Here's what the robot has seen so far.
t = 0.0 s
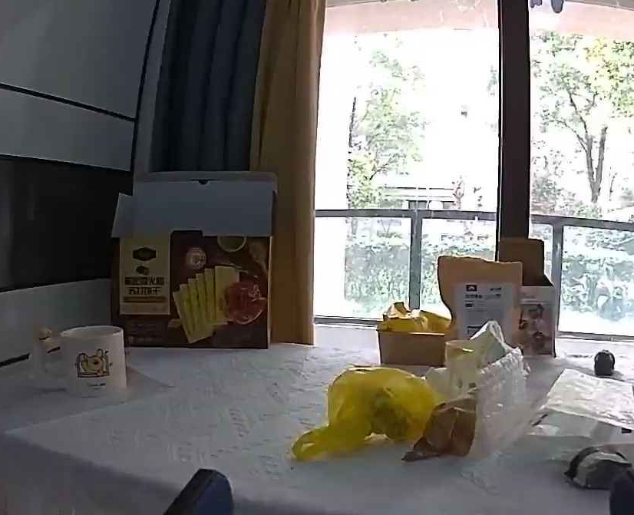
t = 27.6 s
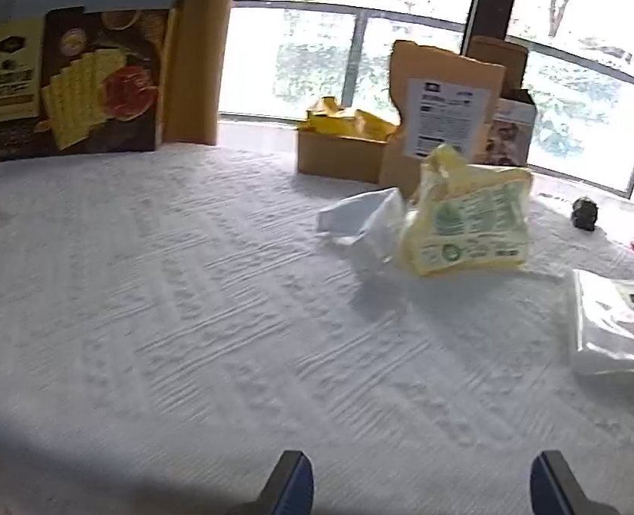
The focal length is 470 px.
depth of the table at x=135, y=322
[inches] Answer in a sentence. The z-distance from the camera to the table at x=135, y=322 is 10.9 inches.
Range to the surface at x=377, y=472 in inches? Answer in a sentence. From the lens, the surface at x=377, y=472 is about 7.3 inches away.
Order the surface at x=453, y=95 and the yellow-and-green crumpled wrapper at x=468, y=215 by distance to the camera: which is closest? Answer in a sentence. Comparing the surface at x=453, y=95 with the yellow-and-green crumpled wrapper at x=468, y=215, the nearer to the camera is the yellow-and-green crumpled wrapper at x=468, y=215.
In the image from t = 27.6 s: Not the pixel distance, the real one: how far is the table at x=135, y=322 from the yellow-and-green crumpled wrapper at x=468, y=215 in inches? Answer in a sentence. The straight-line distance between the table at x=135, y=322 and the yellow-and-green crumpled wrapper at x=468, y=215 is 9.7 inches.
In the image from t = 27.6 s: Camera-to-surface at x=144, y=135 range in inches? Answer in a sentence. The surface at x=144, y=135 appears at a camera distance of 26.1 inches.
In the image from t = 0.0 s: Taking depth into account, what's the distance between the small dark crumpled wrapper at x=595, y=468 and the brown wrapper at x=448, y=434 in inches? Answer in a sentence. The small dark crumpled wrapper at x=595, y=468 and the brown wrapper at x=448, y=434 are 5.4 inches apart.
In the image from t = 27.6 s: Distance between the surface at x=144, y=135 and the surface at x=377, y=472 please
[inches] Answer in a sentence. As the crow flies, the surface at x=144, y=135 to the surface at x=377, y=472 is 24.5 inches.
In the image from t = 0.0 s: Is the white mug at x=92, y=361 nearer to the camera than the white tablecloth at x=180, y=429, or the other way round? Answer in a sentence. The nearer to the camera, of the white tablecloth at x=180, y=429 and the white mug at x=92, y=361, is the white tablecloth.
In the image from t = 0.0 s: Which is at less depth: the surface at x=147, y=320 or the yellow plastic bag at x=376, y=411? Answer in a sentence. Comparing how far the surface at x=147, y=320 and the yellow plastic bag at x=376, y=411 are from the camera, the nearer is the yellow plastic bag at x=376, y=411.
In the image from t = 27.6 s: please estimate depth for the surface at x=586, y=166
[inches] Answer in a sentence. The distance from the camera to the surface at x=586, y=166 comes out to 85.3 inches.
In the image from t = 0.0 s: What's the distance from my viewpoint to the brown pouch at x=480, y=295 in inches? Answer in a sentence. The distance from the camera to the brown pouch at x=480, y=295 is 27.9 inches.
